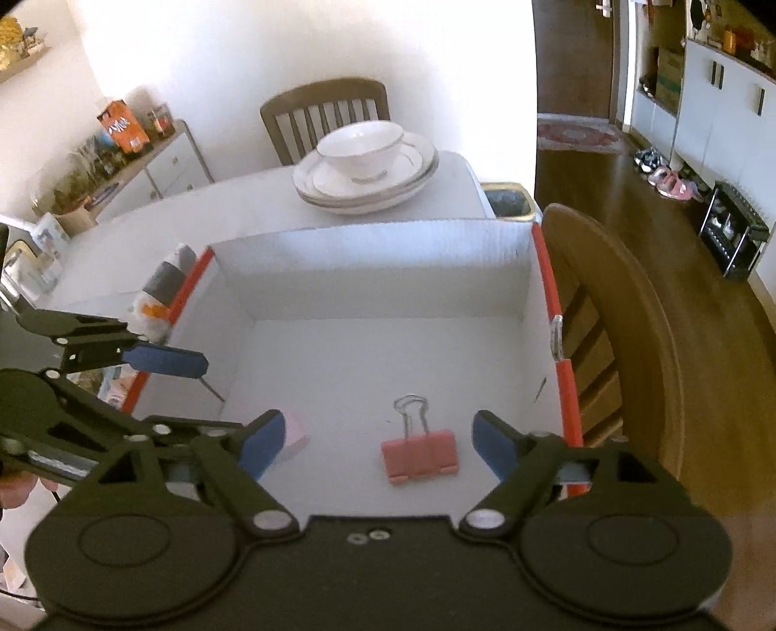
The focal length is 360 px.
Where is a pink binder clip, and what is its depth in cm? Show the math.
Position in the image: (427, 454)
Edge pixels: (382, 443), (449, 430)
Size in pixels = √((449 − 382)² + (443 − 430)²) = 68 px
Actual size ≈ 4.8 cm
Depth = focal length × actual size / size in pixels = 360 × 4.8 / 68 = 25.4 cm
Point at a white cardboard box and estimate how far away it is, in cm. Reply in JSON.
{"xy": [324, 325], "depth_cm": 35.1}
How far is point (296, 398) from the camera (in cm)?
30.8
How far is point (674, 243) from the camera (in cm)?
127.7
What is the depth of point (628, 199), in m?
1.52
